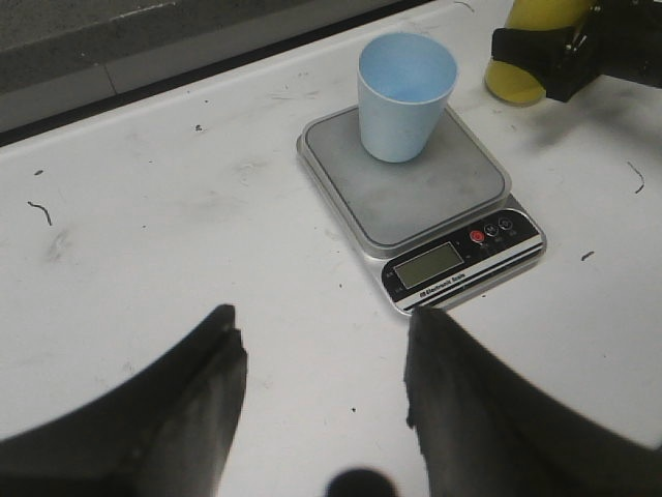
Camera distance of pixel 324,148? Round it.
44 cm
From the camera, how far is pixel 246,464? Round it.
34 cm
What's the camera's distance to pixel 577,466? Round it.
6 cm
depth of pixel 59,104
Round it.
48 cm
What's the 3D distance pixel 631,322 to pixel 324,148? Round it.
28 cm
